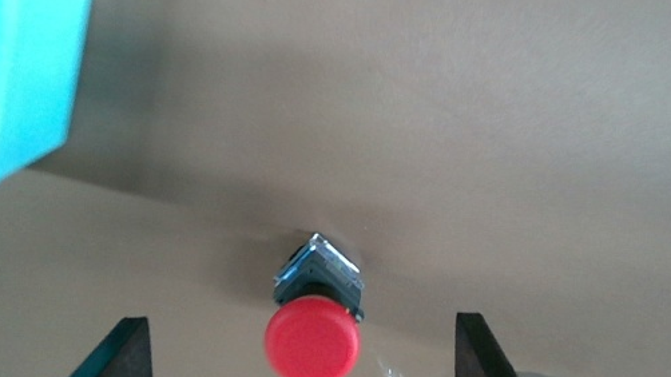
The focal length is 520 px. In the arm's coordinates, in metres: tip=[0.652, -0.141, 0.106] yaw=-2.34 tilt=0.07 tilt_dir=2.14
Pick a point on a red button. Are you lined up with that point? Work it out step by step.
Red button: at (312, 341)
Going straight down, the gripper lands at: (322, 215)
Gap right in the image ~ -0.001 m
Gap up in the image ~ -0.028 m
Image right, in the arm's axes = (cos(yaw), sin(yaw)) = (cos(-2.34), sin(-2.34)) = (-0.696, -0.718)
Image up, in the arm's axes = (-sin(yaw), cos(yaw)) = (0.718, -0.696)
Move = gap right * image right + gap up * image up = -0.001 * (-0.696, -0.718) + (-0.028) * (0.718, -0.696) = (-0.019, 0.020) m
New position = tip + move = (0.652, -0.141) + (-0.019, 0.020) = (0.633, -0.121) m
Distance to move = sqrt((-0.019)**2 + 0.020**2) = 0.028 m
Lined up (within 0.02 m)? 0.028 >= 0.02, so no
